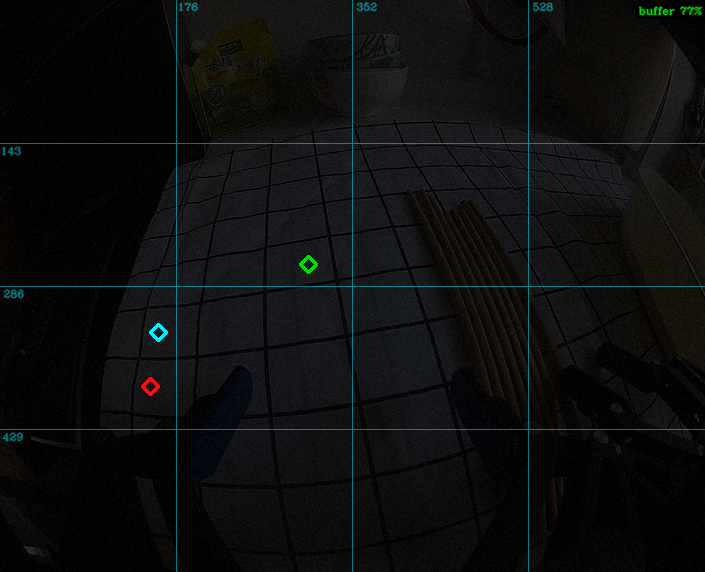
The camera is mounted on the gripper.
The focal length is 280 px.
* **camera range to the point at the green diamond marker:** 0.179 metres
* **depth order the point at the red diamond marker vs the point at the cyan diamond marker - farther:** the point at the cyan diamond marker
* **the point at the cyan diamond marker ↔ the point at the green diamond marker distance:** 0.115 metres
